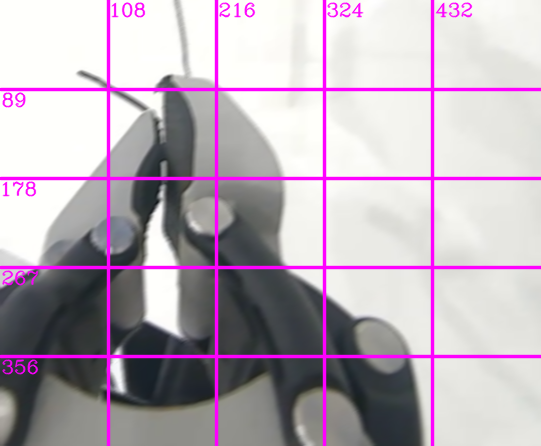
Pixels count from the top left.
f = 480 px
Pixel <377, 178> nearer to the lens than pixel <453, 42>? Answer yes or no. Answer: no
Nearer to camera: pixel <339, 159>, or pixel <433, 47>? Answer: pixel <433, 47>
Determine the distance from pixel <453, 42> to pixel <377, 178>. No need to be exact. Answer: approximately 6 cm
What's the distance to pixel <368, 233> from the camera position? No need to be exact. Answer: approximately 23 cm
